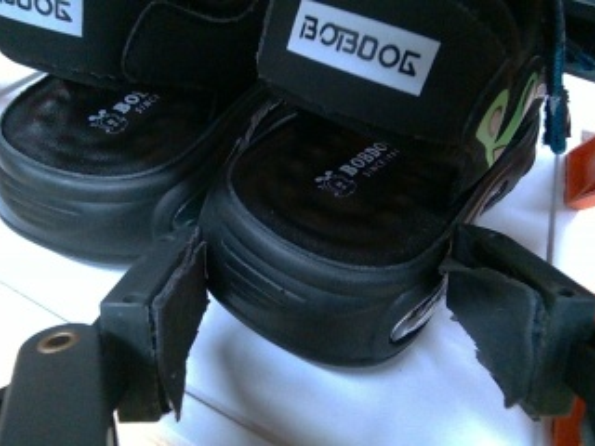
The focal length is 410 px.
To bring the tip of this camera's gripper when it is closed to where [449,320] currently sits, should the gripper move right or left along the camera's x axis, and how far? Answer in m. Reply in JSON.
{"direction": "right", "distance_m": 0.039}

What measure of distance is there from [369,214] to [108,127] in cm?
8.2

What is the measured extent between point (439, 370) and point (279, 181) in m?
0.070

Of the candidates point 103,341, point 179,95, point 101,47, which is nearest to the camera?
point 103,341

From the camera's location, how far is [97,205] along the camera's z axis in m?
0.110

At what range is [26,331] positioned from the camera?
109 millimetres

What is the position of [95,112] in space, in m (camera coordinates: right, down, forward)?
(-0.063, -0.034, 0.125)

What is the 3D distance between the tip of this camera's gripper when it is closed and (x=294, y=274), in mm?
21

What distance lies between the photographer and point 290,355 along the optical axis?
0.113 metres

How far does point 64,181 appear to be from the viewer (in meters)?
0.108

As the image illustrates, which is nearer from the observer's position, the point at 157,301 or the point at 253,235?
the point at 157,301

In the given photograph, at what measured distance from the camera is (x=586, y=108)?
0.235 meters

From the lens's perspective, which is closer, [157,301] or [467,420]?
[157,301]

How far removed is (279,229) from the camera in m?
0.097

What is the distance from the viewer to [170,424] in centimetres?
9.3

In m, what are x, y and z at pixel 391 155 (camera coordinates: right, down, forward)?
(0.028, -0.020, 0.122)

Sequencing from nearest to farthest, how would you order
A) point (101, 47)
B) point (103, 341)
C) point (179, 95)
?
point (103, 341) → point (101, 47) → point (179, 95)

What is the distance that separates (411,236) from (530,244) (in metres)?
0.084

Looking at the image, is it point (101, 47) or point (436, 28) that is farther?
point (101, 47)

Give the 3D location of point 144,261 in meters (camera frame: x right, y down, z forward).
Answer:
(-0.029, 0.007, 0.075)

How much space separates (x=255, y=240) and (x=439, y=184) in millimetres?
56

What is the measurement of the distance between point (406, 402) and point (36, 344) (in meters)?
0.089

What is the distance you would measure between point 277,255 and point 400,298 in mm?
31

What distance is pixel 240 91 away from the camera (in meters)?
0.140

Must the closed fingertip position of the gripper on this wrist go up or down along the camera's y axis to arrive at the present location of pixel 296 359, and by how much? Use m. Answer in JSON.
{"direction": "down", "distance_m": 0.032}

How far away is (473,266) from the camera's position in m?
0.085

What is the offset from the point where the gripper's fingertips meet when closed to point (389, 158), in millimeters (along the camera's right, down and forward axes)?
(19, -26, 9)
